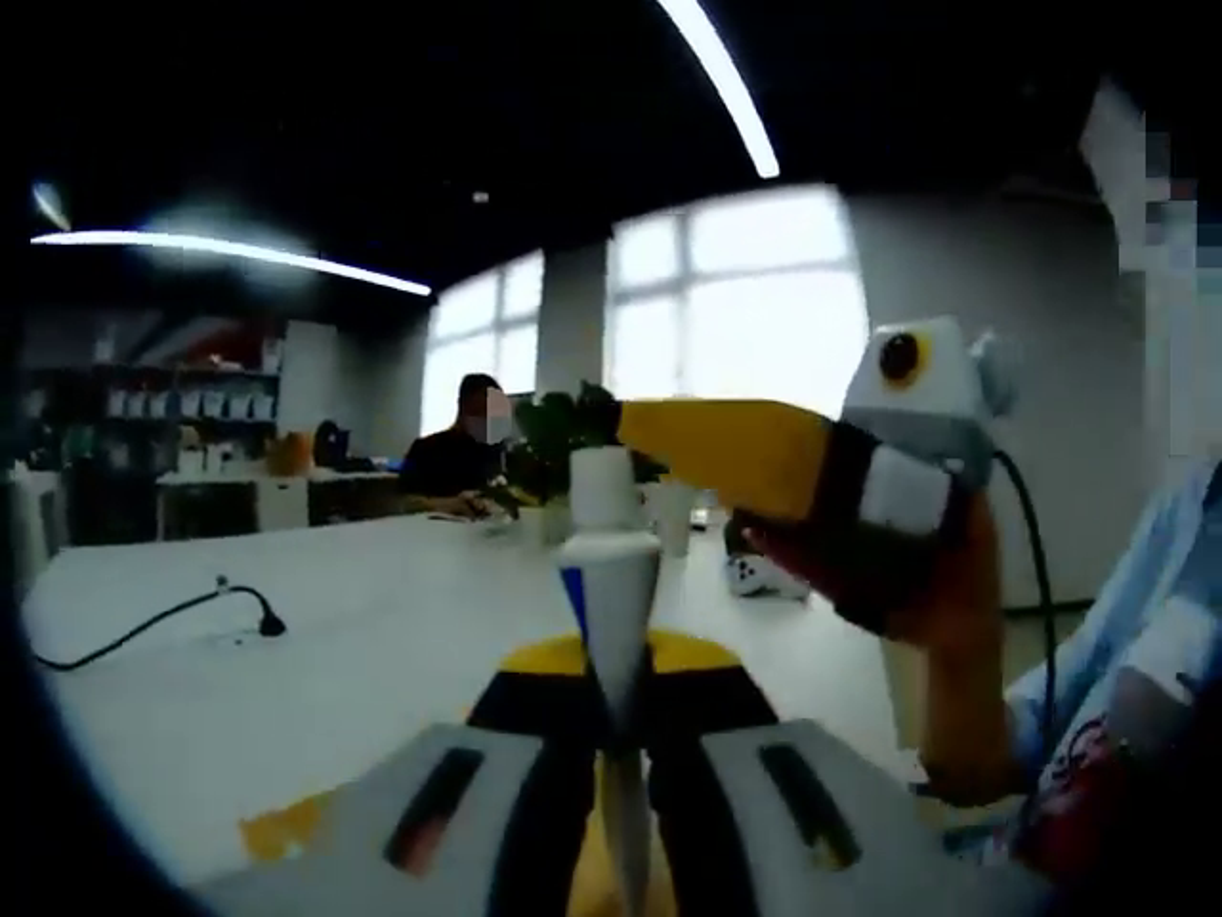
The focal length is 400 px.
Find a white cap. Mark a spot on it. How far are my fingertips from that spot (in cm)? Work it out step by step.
Where the fingertips would meet: at (614, 608), depth ≈ 12.4 cm
White cap: at (604, 501), depth ≈ 8.8 cm
Forward = object depth - fingertip depth = 8.8 - 12.4 = -3.6 cm
Right of the fingertips ≈ -0.1 cm
Down from the fingertips ≈ -4.0 cm
Distance = √(forward² + right² + down²) = √((-3.6)² + (-0.1)² + (-4.0)²) = 5.4 cm
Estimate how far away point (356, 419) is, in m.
4.342
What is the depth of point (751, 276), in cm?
232.3
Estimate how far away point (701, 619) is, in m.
0.480
